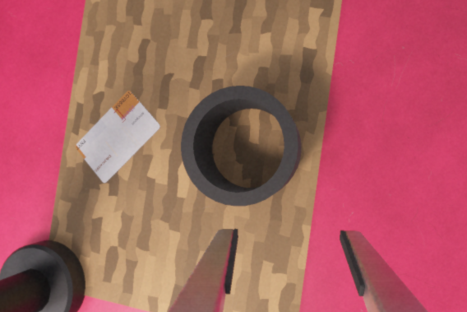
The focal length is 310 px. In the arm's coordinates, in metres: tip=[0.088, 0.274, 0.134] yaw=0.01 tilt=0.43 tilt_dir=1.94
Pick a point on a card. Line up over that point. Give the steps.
Card: at (117, 136)
Spot straight below the gripper: (304, 195)
Error right in the image ≈ -0.193 m
Error up in the image ≈ 0.057 m
Image right, in the arm's axes = (cos(yaw), sin(yaw)) = (cos(0.01), sin(0.01)) = (1.000, 0.010)
Image up, in the arm's axes = (-sin(yaw), cos(yaw)) = (-0.010, 1.000)
Move = error right × image right + error up × image up = -0.193 × (1.000, 0.010) + 0.057 × (-0.010, 1.000) = (-0.194, 0.055) m
Goal = tip + move = (0.088, 0.274) + (-0.194, 0.055) = (-0.106, 0.329) m
Distance to move = √((-0.194)² + 0.055²) = 0.202 m
Lined up before moving (within 0.02 m)? 0.202 ≥ 0.02, so no
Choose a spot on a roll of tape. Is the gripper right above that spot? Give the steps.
Roll of tape: at (204, 137)
Spot straight below the gripper: (304, 195)
Error right in the image ≈ -0.088 m
Error up in the image ≈ 0.053 m
Image right, in the arm's axes = (cos(yaw), sin(yaw)) = (cos(0.01), sin(0.01)) = (1.000, 0.010)
Image up, in the arm's axes = (-sin(yaw), cos(yaw)) = (-0.010, 1.000)
Move = error right × image right + error up × image up = -0.088 × (1.000, 0.010) + 0.053 × (-0.010, 1.000) = (-0.089, 0.052) m
Goal = tip + move = (0.088, 0.274) + (-0.089, 0.052) = (-0.001, 0.326) m
Distance to move = √((-0.089)² + 0.052²) = 0.103 m
Lined up (within 0.02 m)? 0.103 ≥ 0.02, so no
